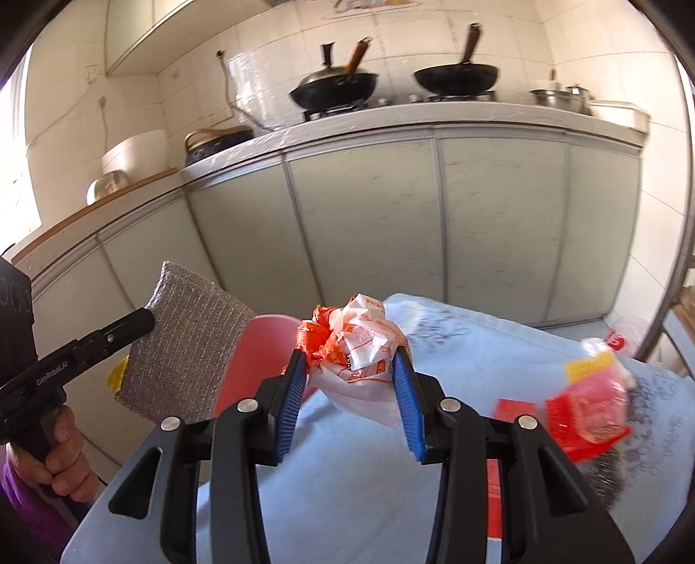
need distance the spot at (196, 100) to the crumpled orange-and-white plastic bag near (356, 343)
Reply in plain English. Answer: roughly 1622mm
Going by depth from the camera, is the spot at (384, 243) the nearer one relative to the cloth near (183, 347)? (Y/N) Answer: N.
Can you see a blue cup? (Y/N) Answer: N.
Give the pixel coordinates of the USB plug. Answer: I'd need a view that shows the USB plug, and this one doesn't.
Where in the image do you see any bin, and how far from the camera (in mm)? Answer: (261, 347), 456mm
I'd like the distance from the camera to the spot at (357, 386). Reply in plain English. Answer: I'd estimate 117mm.
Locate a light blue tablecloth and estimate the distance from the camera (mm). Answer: (456, 360), 292mm
